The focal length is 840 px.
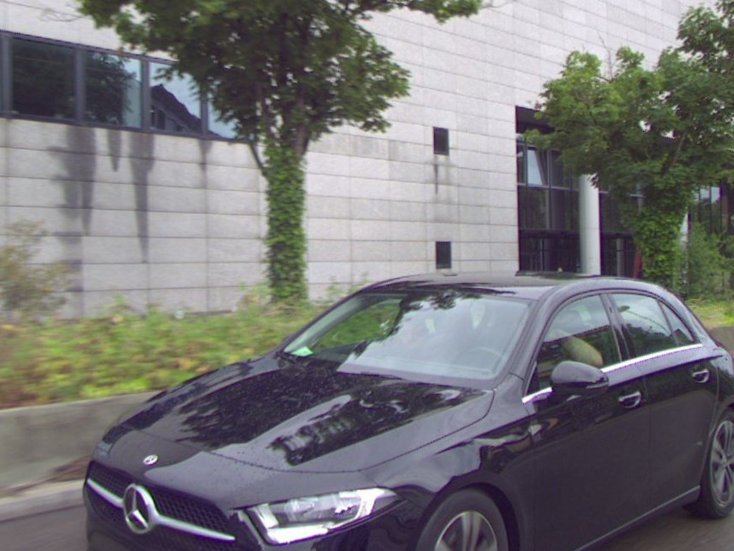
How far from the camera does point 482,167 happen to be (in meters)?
25.0

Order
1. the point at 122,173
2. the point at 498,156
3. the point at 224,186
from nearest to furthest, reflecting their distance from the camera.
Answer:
1. the point at 122,173
2. the point at 224,186
3. the point at 498,156

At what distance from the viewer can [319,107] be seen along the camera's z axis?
40.6ft

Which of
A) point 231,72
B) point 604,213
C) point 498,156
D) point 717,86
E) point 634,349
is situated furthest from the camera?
point 604,213

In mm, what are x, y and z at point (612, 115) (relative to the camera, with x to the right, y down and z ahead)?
(5508, -3542, 20291)

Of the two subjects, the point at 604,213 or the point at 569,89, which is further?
the point at 604,213

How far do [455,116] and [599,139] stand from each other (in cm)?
388

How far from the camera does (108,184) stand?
1574cm

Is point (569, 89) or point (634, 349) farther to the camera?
point (569, 89)

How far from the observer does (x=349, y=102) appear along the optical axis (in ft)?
40.7

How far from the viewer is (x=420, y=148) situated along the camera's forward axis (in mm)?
22930

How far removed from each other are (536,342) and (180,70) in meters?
10.6

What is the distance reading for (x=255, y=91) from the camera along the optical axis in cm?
1231

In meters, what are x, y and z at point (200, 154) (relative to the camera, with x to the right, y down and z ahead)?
(-3.48, -2.45, 17.39)

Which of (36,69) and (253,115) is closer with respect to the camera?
(253,115)

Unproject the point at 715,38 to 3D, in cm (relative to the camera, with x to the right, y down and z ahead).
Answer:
(812, -540, 2129)

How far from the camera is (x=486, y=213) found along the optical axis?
25.1 m

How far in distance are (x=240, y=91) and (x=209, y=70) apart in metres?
0.75

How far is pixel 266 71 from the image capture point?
39.7 ft

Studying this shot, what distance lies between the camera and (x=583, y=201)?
31.4 meters

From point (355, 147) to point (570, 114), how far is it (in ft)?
16.6

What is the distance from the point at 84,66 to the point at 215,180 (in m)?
4.56

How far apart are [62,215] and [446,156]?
466 inches
